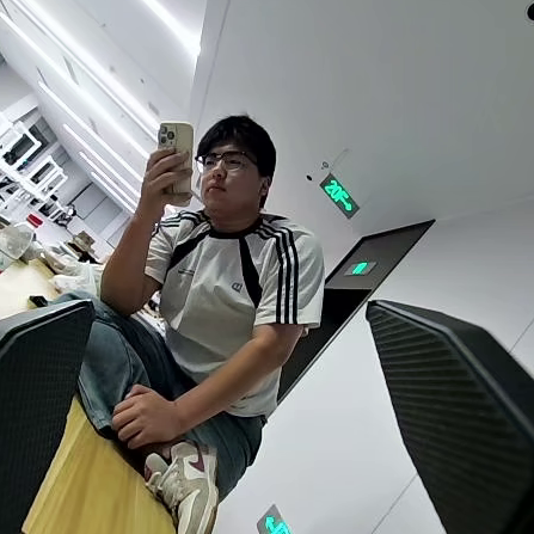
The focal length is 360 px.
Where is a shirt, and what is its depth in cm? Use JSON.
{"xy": [228, 283], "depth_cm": 90.6}
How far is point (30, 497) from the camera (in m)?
0.075
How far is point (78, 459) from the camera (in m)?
0.567
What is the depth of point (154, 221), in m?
0.805
